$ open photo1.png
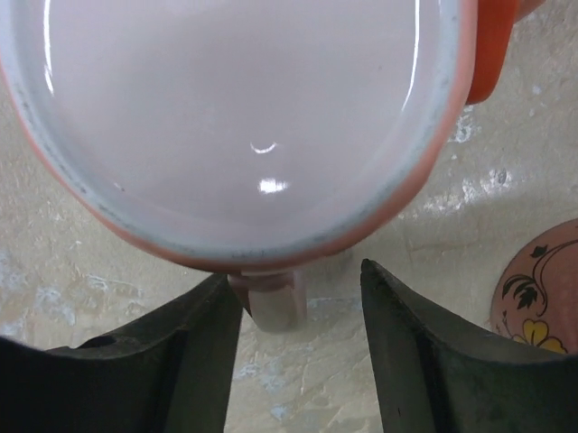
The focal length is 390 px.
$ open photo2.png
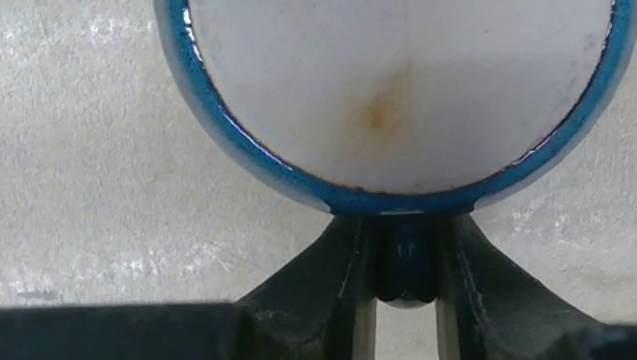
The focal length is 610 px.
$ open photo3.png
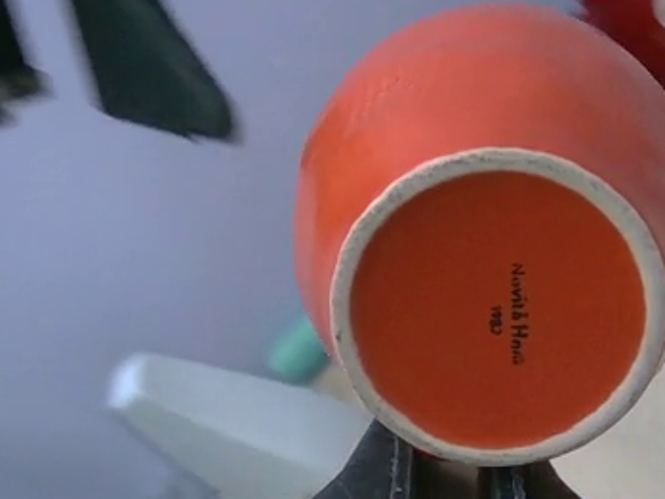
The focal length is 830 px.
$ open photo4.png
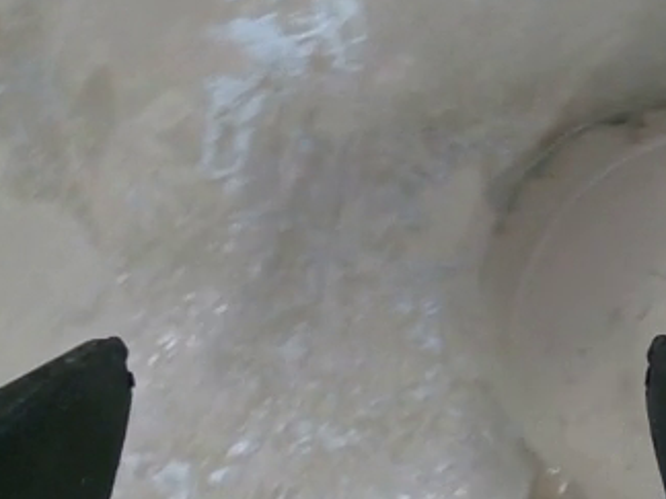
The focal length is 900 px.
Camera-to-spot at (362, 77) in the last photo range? 25.5 centimetres.
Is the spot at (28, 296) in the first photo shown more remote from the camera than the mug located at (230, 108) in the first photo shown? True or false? True.
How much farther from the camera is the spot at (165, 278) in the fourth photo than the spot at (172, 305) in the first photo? 17.8 centimetres.
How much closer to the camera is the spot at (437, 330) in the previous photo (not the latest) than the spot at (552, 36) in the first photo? 4.5 centimetres.
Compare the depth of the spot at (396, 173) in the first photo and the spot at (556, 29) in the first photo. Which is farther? The spot at (556, 29) in the first photo.
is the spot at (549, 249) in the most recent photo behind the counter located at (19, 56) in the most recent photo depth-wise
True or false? False.
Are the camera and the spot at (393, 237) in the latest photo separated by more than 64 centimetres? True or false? False.
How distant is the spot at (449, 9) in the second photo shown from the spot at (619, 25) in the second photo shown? 3.2 centimetres.
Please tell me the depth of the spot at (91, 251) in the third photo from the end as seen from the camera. 17.5 centimetres.
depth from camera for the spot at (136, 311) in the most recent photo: 27.9 centimetres.
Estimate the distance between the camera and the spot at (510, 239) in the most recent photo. 20.4 centimetres.
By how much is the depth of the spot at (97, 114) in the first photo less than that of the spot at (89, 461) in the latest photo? 6.5 centimetres.
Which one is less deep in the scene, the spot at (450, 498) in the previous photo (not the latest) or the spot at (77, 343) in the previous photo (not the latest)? The spot at (450, 498) in the previous photo (not the latest).
